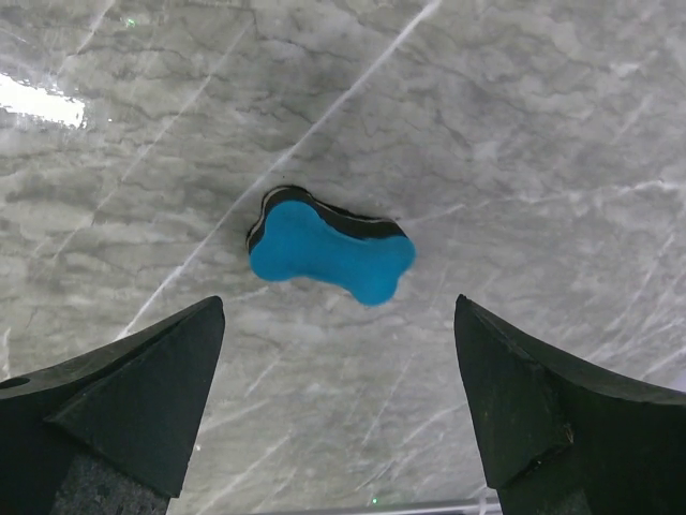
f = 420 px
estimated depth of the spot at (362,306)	23.0 cm
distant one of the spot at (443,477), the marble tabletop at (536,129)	the spot at (443,477)
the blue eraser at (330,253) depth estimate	17.9 cm
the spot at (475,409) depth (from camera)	12.2 cm
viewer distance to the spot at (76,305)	18.0 cm
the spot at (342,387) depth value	26.0 cm
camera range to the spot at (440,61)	17.1 cm
